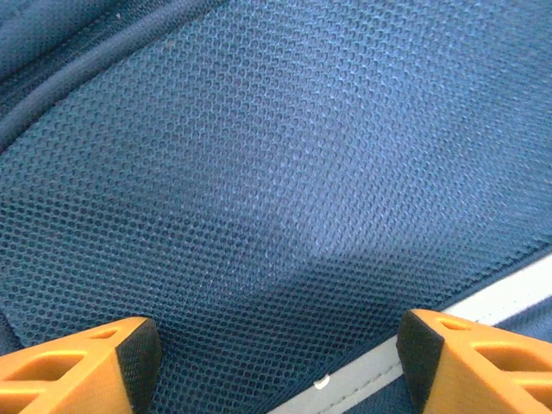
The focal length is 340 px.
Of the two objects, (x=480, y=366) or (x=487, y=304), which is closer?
(x=480, y=366)

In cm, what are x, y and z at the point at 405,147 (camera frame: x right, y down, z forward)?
(3.8, -1.6, 9.6)

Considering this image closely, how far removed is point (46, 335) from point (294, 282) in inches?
2.65

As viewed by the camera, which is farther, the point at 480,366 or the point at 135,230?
the point at 135,230

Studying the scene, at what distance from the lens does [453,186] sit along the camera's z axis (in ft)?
0.326

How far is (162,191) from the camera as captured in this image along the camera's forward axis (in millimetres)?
87

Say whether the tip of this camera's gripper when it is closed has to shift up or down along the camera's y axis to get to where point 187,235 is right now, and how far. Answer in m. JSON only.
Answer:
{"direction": "up", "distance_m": 0.026}

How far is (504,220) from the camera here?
0.101m

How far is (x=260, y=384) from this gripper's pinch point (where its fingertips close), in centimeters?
2.0

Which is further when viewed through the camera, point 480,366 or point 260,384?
point 260,384

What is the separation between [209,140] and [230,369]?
2.56 inches

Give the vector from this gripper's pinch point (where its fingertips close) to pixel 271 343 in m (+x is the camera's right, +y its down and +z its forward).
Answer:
(-0.001, 0.006, 0.002)

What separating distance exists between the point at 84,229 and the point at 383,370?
3.73 inches

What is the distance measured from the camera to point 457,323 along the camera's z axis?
79 millimetres

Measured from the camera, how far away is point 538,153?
100mm

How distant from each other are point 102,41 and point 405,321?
0.108m

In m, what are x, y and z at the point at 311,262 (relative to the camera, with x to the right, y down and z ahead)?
(0.011, 0.016, 0.091)

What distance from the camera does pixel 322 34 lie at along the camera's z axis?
0.089 metres

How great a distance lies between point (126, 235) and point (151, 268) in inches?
0.44

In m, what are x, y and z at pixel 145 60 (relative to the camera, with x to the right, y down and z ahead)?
(-0.033, -0.037, 0.087)

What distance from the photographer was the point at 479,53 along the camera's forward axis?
9.7 centimetres

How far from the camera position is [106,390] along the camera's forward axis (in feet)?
0.224

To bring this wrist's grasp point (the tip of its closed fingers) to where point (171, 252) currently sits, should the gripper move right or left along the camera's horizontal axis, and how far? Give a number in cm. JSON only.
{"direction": "left", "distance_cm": 2.8}

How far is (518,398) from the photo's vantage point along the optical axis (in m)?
0.053

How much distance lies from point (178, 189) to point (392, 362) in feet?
0.266
